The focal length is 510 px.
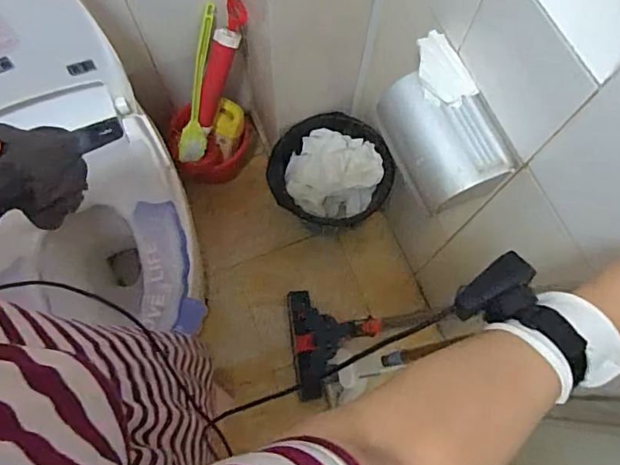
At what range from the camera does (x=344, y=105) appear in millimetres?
1236

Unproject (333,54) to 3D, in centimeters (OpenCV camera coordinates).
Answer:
(5.1, -39.6, 110.2)

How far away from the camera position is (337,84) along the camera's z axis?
117.8cm

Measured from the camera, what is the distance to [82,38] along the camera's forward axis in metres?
0.878

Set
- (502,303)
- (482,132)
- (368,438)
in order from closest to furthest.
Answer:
(368,438)
(502,303)
(482,132)

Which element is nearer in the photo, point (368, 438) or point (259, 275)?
point (368, 438)

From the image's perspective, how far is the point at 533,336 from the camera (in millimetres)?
399

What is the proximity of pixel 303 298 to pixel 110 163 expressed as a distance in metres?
0.624

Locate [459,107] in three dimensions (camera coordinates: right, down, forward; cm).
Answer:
(22.2, -18.6, 74.6)

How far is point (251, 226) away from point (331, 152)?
369 millimetres

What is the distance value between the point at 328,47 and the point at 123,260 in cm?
69.3

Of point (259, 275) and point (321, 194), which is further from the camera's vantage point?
point (259, 275)

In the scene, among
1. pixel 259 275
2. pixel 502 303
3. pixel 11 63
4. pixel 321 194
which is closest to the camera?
pixel 502 303

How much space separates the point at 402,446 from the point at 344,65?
0.941 metres

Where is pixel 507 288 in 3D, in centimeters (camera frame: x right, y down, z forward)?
(16.3, 4.6, 43.0)

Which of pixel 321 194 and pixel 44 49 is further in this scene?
pixel 321 194

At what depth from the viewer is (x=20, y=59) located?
0.874 metres

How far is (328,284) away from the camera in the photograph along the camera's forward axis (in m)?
1.408

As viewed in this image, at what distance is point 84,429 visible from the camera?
32.8 centimetres

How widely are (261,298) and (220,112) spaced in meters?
0.515

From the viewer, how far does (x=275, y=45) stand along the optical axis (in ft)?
3.724

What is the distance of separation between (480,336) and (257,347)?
3.266ft

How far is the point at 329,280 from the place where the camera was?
1413 millimetres
